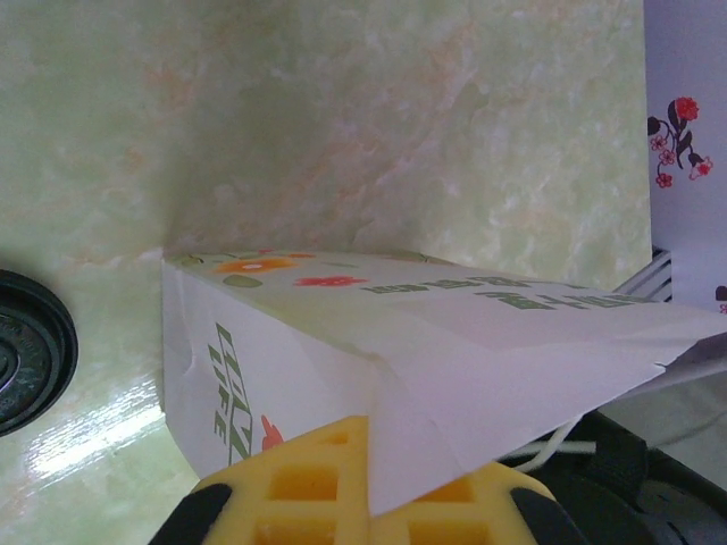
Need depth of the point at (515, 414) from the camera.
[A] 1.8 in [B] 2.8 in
B
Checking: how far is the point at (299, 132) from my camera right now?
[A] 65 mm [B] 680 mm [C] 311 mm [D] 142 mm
C
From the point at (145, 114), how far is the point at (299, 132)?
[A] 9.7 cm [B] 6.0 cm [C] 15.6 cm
A
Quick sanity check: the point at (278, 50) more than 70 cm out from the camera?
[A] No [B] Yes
A
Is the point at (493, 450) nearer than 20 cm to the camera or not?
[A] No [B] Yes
B
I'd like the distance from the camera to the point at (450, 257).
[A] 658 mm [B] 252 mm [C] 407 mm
C
